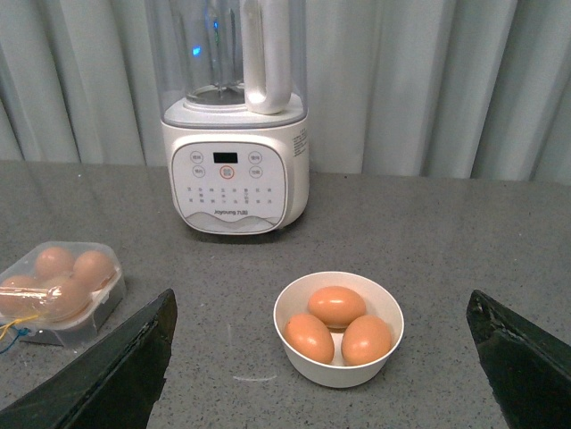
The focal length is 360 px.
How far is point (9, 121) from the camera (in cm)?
74.9
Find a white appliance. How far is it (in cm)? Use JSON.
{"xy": [252, 163], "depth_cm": 43.6}
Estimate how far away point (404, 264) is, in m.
0.462
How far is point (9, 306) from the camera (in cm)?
34.4
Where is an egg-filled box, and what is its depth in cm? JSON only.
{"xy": [60, 292], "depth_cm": 34.2}
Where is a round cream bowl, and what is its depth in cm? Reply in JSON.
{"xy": [337, 375], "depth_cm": 29.3}
